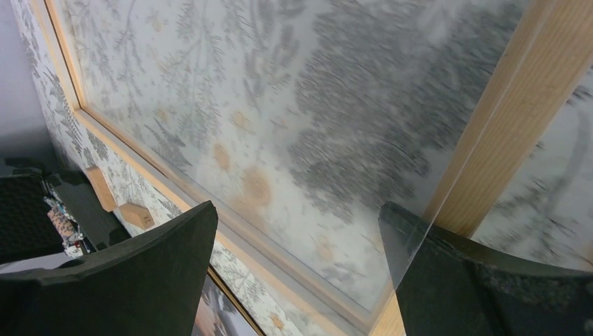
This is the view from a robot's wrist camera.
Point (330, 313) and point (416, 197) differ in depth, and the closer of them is point (416, 197).
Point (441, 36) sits 11 centimetres from the camera.
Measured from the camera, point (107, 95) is 33 centimetres away.
